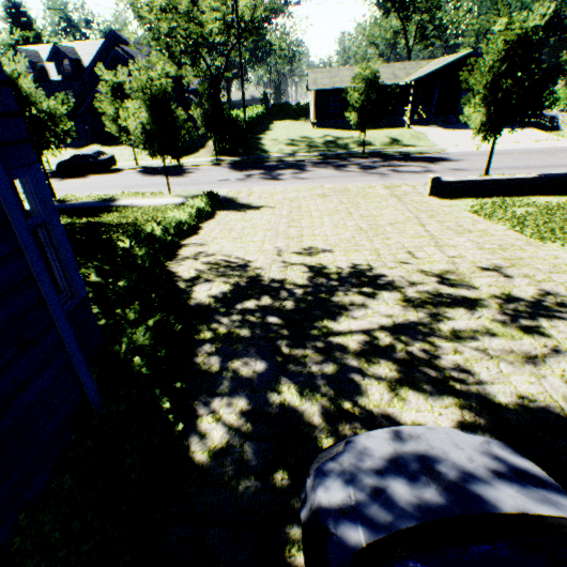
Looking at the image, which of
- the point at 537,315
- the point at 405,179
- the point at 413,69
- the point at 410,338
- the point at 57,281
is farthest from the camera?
the point at 413,69

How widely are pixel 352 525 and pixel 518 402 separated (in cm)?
336

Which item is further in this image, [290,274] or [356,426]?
[290,274]

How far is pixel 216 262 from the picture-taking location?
28.6ft

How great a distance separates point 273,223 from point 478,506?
11.2 meters

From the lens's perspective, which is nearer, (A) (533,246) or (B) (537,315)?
(B) (537,315)

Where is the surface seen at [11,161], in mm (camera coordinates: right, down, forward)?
(-2619, -1172, 3189)

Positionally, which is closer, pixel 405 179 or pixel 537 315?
pixel 537 315

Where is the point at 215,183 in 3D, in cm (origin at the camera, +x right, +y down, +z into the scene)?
(-440, -633, 2183)

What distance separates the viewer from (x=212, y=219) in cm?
1373

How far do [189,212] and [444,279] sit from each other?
9148 mm

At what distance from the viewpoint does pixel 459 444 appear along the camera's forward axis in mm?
2854

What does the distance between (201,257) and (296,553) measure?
7.33 m

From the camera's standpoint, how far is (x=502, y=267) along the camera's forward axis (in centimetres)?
778

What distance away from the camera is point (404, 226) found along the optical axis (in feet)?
37.7

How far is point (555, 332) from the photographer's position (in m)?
5.71

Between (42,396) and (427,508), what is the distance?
3.10 meters

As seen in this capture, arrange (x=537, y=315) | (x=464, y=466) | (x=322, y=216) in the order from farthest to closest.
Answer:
1. (x=322, y=216)
2. (x=537, y=315)
3. (x=464, y=466)

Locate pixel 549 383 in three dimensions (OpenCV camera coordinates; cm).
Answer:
(353, 135, 473)

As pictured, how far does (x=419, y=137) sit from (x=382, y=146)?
433cm

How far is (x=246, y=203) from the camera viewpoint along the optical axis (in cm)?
1699

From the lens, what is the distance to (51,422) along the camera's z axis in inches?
113

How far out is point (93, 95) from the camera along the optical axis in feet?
132
